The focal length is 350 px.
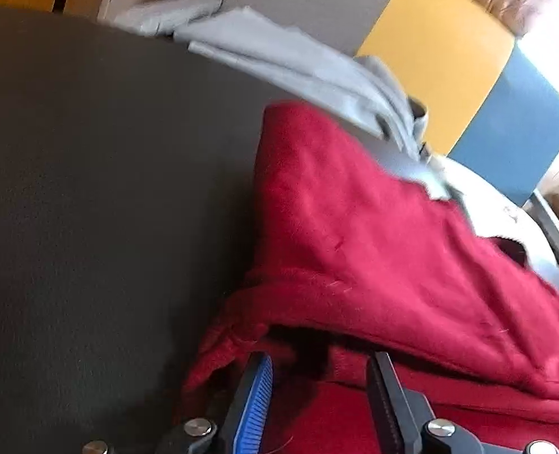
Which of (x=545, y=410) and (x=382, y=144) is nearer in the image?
(x=545, y=410)

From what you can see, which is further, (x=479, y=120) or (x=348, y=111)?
(x=479, y=120)

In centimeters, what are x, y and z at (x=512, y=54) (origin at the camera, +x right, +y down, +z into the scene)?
(67.3, -55.2, 79.0)

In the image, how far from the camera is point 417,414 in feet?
0.258

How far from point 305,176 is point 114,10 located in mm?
1340

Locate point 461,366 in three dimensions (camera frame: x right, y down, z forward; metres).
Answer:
(0.092, 0.070, 0.151)

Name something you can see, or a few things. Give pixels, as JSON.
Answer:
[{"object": "garment", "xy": [383, 258]}]

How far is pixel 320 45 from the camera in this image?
0.712 m

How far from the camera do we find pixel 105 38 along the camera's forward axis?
1.089 feet

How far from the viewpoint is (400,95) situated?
78.2 centimetres

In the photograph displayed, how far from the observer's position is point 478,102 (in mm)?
857

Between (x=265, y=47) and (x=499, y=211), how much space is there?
66.5cm

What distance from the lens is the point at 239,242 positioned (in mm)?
199

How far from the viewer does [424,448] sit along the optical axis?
0.066 m

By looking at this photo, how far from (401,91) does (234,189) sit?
2.362 ft

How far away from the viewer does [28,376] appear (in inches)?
3.92

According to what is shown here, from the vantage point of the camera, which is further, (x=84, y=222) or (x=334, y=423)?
(x=84, y=222)

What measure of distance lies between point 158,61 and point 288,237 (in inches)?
11.56
